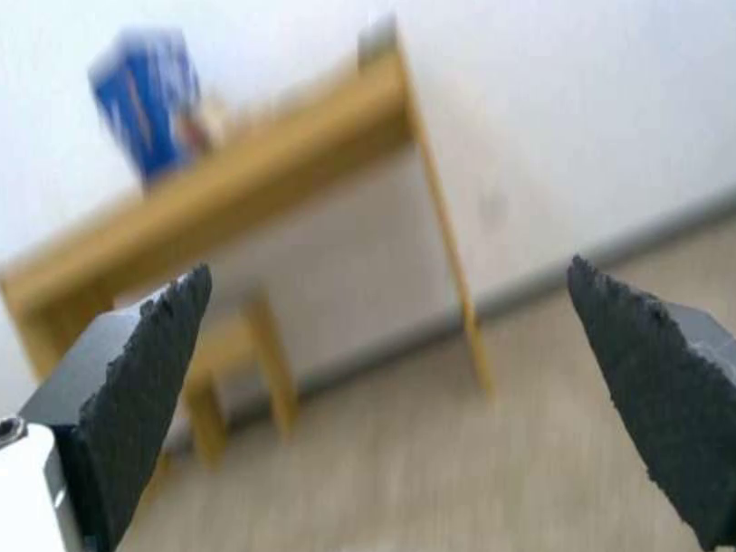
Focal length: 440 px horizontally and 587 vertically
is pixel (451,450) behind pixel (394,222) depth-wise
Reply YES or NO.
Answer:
NO
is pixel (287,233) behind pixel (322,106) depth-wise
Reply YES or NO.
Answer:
YES
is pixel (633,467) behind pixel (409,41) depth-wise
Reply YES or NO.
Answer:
NO
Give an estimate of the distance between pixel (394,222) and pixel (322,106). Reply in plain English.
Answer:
Straight line: 60 centimetres.
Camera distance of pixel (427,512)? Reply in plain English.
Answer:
About 109 centimetres.
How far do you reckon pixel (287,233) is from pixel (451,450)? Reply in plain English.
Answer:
I'd say 91 centimetres.
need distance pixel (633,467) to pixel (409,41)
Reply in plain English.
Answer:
123 centimetres or so.
